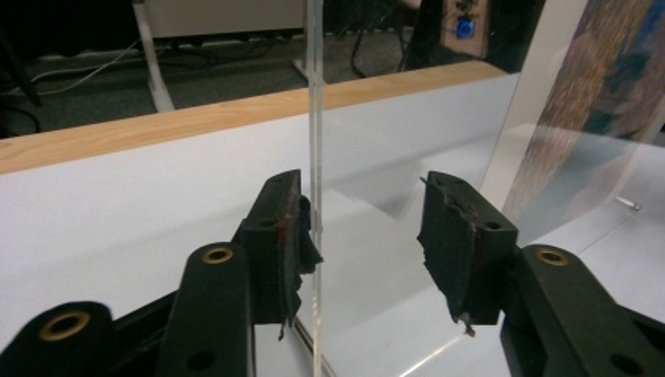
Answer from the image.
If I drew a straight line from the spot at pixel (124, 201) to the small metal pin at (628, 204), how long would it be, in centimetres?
44.3
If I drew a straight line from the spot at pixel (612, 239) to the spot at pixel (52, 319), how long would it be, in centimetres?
36.3
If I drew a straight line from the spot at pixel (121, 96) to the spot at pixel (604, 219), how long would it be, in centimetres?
178.1
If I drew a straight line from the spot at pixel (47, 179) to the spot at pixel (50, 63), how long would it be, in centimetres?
191.8
